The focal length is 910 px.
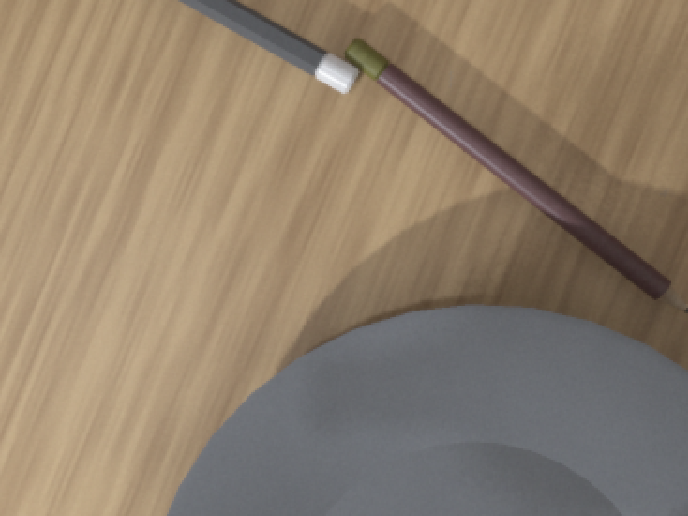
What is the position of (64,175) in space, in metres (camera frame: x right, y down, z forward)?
(-0.083, -0.025, 0.267)

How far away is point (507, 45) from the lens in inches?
10.61

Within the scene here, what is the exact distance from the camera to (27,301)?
0.267 metres

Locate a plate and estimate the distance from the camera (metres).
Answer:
(488, 471), 0.268 metres

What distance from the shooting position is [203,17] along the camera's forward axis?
0.267 m

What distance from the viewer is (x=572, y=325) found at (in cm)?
25.2

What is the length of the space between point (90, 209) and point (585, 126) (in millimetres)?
148

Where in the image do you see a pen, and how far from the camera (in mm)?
(514, 175), 263 mm

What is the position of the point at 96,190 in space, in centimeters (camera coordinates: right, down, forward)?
(-7.4, -2.0, 26.7)

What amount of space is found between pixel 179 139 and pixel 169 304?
49 millimetres

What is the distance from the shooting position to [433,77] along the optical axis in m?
0.269

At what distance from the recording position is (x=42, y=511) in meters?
0.269

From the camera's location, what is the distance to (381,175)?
0.269 m

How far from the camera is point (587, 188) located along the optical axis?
0.889 ft
